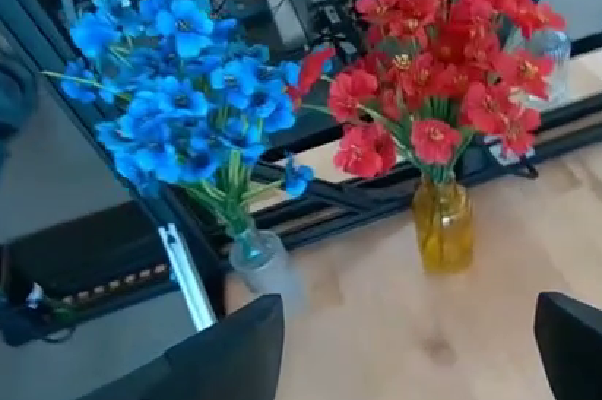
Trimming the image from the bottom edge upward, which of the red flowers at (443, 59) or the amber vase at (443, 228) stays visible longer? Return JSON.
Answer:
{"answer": "the red flowers"}
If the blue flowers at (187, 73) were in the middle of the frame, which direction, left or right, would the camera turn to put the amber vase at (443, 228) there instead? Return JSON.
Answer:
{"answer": "right"}
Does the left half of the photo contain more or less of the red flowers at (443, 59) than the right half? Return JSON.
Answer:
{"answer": "less"}
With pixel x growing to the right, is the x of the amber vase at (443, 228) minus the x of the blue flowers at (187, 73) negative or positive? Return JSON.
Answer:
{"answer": "positive"}
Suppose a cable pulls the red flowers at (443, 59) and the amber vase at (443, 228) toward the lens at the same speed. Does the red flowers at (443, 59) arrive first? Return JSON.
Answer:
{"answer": "yes"}
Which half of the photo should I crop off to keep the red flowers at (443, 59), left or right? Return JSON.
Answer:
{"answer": "left"}
